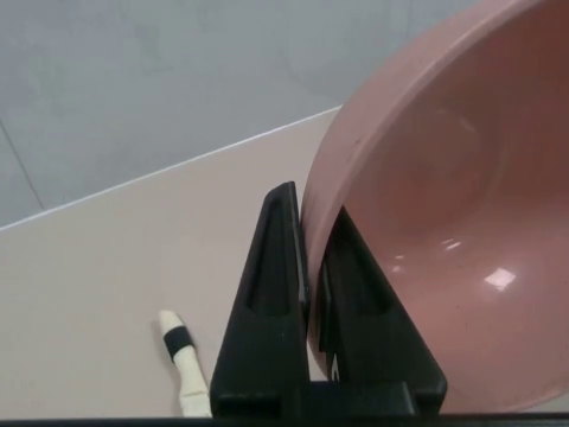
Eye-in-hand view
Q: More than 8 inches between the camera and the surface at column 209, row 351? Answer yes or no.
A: yes
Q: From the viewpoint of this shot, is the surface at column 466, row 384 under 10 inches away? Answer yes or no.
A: yes
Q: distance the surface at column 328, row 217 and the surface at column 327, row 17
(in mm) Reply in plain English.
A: The estimated distance from the surface at column 327, row 17 to the surface at column 328, row 217 is 755 millimetres.
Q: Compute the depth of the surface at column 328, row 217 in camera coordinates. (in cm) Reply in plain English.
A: The surface at column 328, row 217 appears at a camera distance of 8.5 centimetres.
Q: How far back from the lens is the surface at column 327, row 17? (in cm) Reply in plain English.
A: The surface at column 327, row 17 is at a depth of 73.8 centimetres.
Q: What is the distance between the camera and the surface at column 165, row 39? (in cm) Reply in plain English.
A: The distance between the lens and the surface at column 165, row 39 is 56.0 centimetres.
